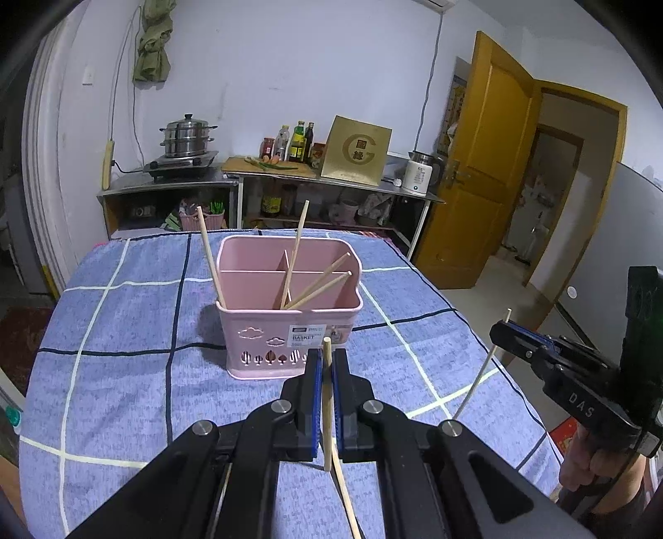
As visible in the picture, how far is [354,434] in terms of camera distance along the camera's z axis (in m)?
0.070

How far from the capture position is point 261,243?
29.0cm

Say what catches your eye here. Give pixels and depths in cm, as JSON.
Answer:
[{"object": "pink divided basket", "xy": [257, 332], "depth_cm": 24.6}, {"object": "pale stick", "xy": [346, 498], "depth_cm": 18.9}, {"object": "blue checked tablecloth", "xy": [124, 332], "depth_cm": 28.1}, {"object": "metal counter", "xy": [274, 176], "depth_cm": 103.4}]

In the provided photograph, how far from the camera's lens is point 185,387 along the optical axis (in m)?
0.249

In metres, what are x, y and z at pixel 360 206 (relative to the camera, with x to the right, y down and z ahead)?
(0.207, -0.542, 1.580)

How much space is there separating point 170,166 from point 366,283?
1.038m

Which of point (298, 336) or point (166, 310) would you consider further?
point (166, 310)

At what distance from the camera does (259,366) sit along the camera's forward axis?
28.3 cm

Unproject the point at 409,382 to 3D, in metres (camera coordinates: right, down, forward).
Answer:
(0.110, 0.127, 0.320)

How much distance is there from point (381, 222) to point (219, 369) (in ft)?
5.130

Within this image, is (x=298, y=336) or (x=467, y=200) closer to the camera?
(x=298, y=336)

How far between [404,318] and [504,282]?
2.693m

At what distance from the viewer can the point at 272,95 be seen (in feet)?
3.758

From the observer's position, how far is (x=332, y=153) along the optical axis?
107.2 centimetres

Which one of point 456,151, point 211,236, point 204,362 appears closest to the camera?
point 204,362

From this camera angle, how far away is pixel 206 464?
51mm

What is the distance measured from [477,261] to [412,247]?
83.4 centimetres

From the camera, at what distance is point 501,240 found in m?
2.844
